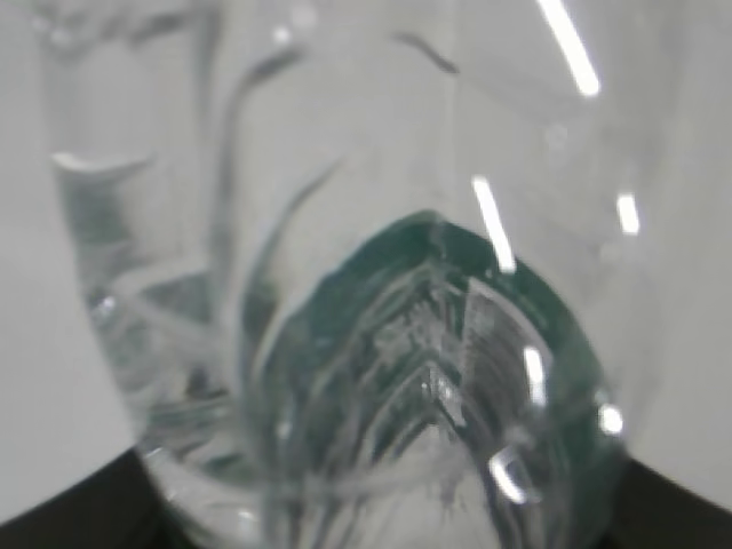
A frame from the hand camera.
Give an estimate of the distance between the surface at <15, 191> and the surface at <82, 419>. (in cm) Roughly is fine.
Answer: 14 cm
Find the depth of the surface at <82, 419>. (in cm) Roughly is fine.
Answer: 35 cm
Determine whether the surface at <15, 191> is located at a distance greater than 10 cm from the camera.
Answer: yes
